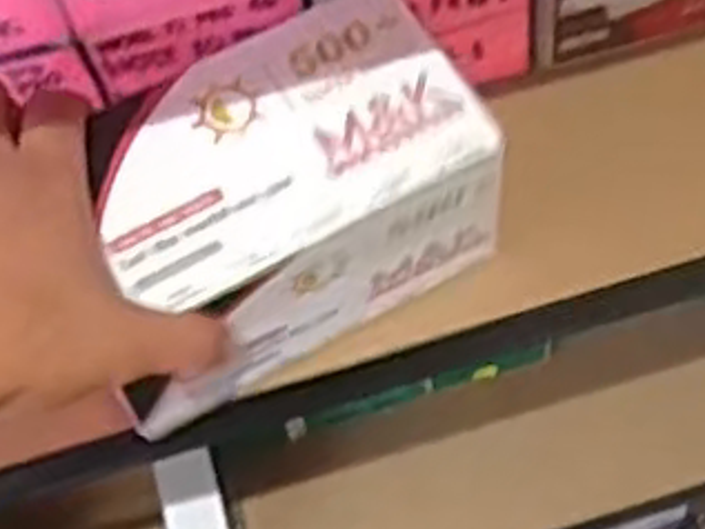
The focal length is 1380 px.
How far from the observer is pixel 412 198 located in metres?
0.54

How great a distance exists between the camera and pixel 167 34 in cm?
59.2

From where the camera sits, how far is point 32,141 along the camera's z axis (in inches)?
20.19

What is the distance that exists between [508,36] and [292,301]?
16.9 cm

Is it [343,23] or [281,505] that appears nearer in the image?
[343,23]

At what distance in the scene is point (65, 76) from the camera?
0.59 metres

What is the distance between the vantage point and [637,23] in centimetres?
63.8

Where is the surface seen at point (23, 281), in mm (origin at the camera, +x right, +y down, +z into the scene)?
(-105, 6, 459)

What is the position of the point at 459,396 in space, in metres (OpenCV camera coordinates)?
(0.074, 0.092, 0.953)

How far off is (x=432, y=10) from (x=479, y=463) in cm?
43.0

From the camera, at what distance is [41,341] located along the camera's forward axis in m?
0.45

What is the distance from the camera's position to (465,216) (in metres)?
0.57

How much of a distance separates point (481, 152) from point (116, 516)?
0.48m

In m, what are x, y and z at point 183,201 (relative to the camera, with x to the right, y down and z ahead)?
(-0.063, -0.024, 0.534)

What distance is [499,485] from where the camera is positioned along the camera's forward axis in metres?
0.95

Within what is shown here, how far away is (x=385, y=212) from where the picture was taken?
21.23 inches

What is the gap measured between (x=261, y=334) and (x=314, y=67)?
0.11 metres

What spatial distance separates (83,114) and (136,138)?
22 mm

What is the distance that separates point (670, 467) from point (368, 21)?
49.5cm
